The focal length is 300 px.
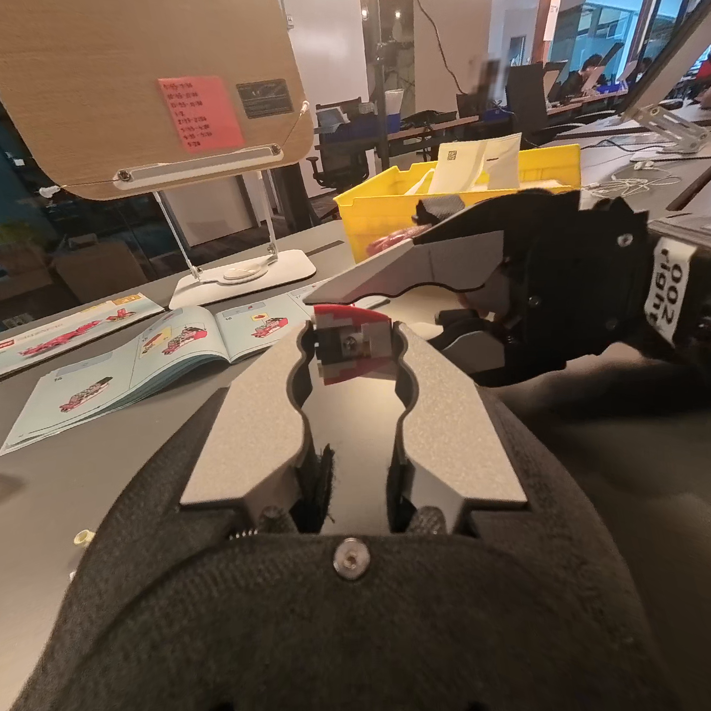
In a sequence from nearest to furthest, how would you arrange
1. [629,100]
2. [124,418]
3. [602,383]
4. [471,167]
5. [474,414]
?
[474,414] < [602,383] < [124,418] < [471,167] < [629,100]

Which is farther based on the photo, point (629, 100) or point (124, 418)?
point (629, 100)

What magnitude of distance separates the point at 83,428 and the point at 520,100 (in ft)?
7.91

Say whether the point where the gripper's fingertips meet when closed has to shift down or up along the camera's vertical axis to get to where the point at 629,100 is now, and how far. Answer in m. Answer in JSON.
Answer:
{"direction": "up", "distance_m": 0.553}

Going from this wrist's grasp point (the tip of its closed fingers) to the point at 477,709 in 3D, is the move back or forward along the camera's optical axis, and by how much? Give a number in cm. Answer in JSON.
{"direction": "back", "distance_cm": 11.5}

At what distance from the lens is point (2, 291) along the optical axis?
6.811 ft

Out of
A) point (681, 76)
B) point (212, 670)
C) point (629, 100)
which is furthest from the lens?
point (681, 76)

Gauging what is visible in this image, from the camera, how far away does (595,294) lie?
145 millimetres

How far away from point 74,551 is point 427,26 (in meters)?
7.12

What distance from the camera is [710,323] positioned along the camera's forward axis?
0.312 feet

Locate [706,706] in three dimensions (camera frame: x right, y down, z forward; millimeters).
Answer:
(120, 120, 102)

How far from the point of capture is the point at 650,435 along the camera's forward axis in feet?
0.60

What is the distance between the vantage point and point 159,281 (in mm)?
558

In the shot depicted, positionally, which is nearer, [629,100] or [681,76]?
[629,100]

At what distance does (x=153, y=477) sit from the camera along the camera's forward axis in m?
0.07

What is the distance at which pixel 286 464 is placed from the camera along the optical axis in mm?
69

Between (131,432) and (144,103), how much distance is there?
396 mm

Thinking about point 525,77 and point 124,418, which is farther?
point 525,77

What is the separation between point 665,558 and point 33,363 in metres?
0.57

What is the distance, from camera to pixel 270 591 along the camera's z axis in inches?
1.83

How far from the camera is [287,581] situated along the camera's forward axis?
0.05 m

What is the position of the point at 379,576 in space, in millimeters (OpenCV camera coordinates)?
(4, 36, 48)

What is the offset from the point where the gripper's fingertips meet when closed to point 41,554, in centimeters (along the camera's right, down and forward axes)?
(-18.3, 13.1, 2.2)

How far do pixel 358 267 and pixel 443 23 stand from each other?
707.0cm

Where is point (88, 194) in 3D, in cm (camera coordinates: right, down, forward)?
(-31.9, -19.2, 35.7)

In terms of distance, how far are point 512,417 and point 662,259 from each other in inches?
4.36

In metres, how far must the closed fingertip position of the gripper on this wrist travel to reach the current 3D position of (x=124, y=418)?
0.24
